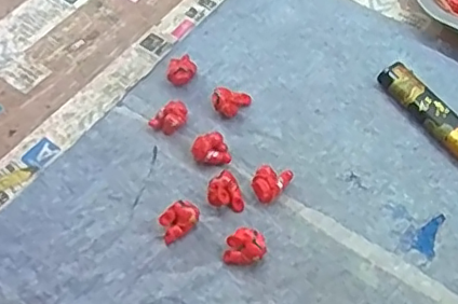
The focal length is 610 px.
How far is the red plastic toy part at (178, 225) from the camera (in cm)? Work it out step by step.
Endpoints: (162, 238), (199, 210)
Actual span ≈ 2.6 cm
Apparent span = √((199 - 162)² + (238 - 210)²) = 46 px
Depth = focal length × actual span / apparent span = 610 × 2.6 / 46 = 34.5 cm
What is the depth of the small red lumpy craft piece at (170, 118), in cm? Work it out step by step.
Endpoints: (155, 131), (183, 103)
Actual span ≈ 2.5 cm
Apparent span = √((183 - 155)² + (131 - 103)²) = 40 px
Depth = focal length × actual span / apparent span = 610 × 2.5 / 40 = 38.1 cm
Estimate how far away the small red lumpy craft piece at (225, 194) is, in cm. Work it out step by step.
Endpoints: (225, 170), (225, 208)
Actual span ≈ 2.2 cm
Apparent span = 208 - 170 = 38 px
Depth = focal length × actual span / apparent span = 610 × 2.2 / 38 = 35.3 cm
